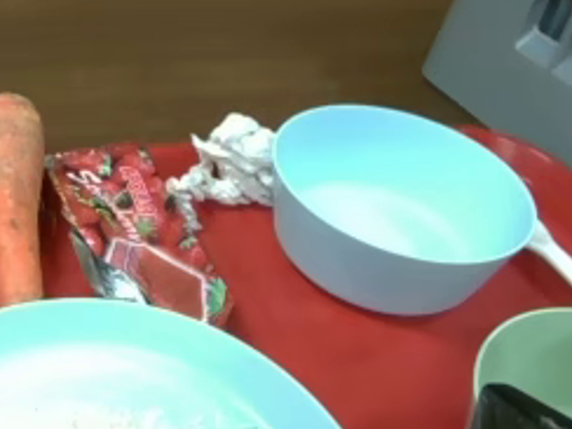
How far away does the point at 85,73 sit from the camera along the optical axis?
19.09 inches

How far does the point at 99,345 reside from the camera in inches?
11.60

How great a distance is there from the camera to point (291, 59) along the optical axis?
55.9 centimetres

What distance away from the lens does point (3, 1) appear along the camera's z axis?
1.782 ft

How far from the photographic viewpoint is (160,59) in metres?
0.520

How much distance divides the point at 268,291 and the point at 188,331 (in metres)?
0.067

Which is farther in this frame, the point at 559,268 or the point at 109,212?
the point at 559,268

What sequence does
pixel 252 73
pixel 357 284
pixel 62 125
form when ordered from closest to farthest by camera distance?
1. pixel 357 284
2. pixel 62 125
3. pixel 252 73

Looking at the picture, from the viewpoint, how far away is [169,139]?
0.446 metres

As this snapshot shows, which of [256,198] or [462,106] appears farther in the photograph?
[462,106]

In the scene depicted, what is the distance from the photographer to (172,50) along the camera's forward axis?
536 millimetres

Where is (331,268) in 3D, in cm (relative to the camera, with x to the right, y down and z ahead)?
(1.8, 2.3, 35.2)

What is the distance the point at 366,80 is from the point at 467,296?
0.234 meters

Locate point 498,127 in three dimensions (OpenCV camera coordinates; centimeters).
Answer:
(13.2, -5.7, 53.2)

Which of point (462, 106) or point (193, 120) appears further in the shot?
point (462, 106)

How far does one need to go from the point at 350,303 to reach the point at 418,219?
7.9cm

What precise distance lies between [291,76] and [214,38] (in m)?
0.069

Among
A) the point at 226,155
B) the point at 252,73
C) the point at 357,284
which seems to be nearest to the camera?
the point at 357,284

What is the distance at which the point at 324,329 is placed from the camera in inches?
13.88

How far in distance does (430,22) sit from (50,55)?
1.071 ft

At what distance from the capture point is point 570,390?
329 millimetres

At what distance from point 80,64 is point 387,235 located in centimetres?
23.1

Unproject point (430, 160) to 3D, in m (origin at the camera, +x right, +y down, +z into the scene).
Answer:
(0.071, -0.029, 0.420)
